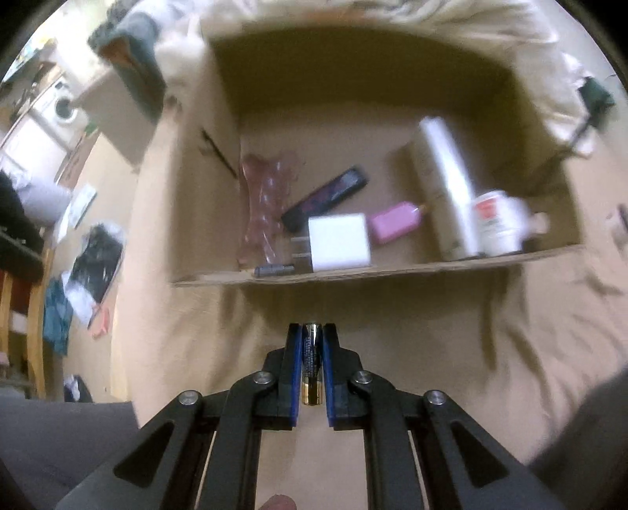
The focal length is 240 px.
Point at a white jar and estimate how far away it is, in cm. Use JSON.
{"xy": [497, 226], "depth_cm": 14.3}
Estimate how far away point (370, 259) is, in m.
0.181
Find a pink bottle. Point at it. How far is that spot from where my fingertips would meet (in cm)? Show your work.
Where the fingertips would meet: pixel (311, 329), depth ≈ 13.1 cm
Pink bottle: pixel (395, 224), depth ≈ 17.8 cm
Forward = object depth - fingertip depth = 17.8 - 13.1 = 4.7 cm
Right of the fingertips ≈ 6.5 cm
Down from the fingertips ≈ -6.7 cm
Total distance = √(forward² + right² + down²) = √(4.7² + 6.5² + (-6.7)²) = 10.5 cm
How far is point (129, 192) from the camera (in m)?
0.891
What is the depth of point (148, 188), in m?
0.239
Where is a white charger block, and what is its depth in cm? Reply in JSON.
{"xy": [340, 247], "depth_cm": 16.3}
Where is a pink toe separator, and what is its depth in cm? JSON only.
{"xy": [267, 212], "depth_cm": 19.1}
